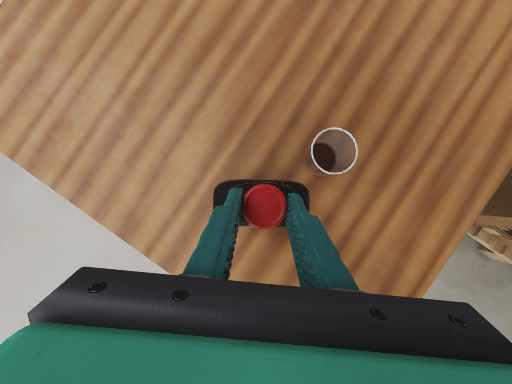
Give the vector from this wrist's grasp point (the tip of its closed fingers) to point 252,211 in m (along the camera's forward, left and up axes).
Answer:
(-0.015, 0.010, -0.006)

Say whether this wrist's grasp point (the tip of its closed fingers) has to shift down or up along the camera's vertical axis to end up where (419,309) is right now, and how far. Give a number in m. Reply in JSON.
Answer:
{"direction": "down", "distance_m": 0.027}

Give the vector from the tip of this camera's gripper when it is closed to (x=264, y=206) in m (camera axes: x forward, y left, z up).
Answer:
(-0.015, 0.000, -0.002)

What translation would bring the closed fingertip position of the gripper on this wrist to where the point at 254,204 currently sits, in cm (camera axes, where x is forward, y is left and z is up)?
(-1.5, 0.8, -0.1)

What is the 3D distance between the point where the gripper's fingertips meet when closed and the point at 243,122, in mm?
263

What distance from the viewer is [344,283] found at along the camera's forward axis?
0.096 metres

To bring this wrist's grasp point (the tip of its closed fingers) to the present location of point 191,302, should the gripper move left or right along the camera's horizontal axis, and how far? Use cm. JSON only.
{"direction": "left", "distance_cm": 2.6}

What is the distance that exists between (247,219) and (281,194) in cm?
3.5

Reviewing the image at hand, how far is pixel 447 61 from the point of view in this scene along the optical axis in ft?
1.442

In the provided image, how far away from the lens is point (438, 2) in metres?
0.441

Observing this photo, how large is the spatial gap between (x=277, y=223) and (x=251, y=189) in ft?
0.117

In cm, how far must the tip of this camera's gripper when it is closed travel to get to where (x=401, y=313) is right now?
14.5

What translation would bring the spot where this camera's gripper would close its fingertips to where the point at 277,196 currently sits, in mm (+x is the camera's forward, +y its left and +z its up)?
(-14, -11, 6)

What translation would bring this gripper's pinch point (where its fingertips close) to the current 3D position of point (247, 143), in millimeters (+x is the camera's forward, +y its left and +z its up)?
(222, 23, 99)

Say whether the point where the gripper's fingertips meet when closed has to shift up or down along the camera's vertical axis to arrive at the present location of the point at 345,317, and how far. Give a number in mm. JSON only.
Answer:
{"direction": "down", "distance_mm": 26}

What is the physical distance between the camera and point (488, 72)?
44.1 cm

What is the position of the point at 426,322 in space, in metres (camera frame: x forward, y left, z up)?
(0.068, -0.049, -0.038)

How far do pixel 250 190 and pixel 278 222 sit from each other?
0.035 meters

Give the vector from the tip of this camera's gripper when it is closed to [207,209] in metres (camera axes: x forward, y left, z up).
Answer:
(0.218, 0.096, -0.022)

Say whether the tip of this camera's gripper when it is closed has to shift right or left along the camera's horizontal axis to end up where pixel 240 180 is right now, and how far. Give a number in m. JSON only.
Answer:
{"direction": "left", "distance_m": 0.025}
